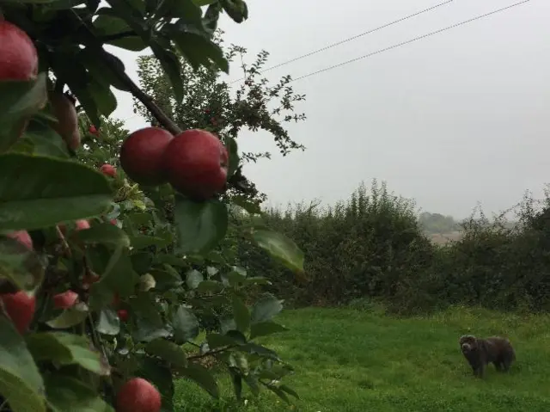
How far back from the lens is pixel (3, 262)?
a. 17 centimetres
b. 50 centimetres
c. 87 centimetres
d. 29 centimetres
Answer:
c
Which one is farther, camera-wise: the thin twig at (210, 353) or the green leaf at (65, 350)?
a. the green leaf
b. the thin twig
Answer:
b
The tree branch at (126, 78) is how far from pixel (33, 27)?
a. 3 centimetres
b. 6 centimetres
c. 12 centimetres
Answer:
c
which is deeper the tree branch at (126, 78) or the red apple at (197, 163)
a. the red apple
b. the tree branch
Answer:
b
